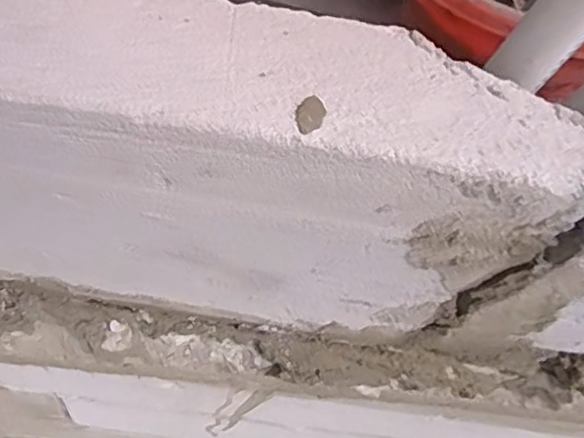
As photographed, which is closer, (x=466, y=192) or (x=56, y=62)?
(x=56, y=62)

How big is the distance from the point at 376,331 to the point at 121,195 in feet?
0.66

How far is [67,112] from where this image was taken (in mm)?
222

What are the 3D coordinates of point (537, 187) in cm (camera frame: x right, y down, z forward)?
(9.3, -1.3, 26.0)

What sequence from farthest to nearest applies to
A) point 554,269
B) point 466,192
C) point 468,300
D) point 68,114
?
point 468,300
point 554,269
point 466,192
point 68,114

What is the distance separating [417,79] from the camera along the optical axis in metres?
0.27

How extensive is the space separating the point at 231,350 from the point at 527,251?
0.20 m

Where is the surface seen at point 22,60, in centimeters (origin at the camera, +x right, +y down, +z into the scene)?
(-10.8, -6.4, 22.0)

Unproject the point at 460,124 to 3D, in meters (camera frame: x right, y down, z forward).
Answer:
(0.065, -0.039, 0.262)

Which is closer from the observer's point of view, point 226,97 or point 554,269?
point 226,97

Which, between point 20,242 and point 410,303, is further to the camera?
point 410,303

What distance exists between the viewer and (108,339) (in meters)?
0.38

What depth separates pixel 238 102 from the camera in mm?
238

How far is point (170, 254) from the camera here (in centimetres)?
32.1

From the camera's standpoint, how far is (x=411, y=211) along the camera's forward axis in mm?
277

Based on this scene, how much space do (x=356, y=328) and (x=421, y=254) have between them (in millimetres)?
107

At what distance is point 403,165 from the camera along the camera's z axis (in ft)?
0.81

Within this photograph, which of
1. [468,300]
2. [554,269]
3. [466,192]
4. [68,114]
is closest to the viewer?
[68,114]

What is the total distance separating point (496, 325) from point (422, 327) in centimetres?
4.1

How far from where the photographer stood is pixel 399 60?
0.894 ft

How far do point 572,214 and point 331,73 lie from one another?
11.5cm

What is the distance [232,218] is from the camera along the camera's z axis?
287 millimetres

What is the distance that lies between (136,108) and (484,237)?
0.17 metres
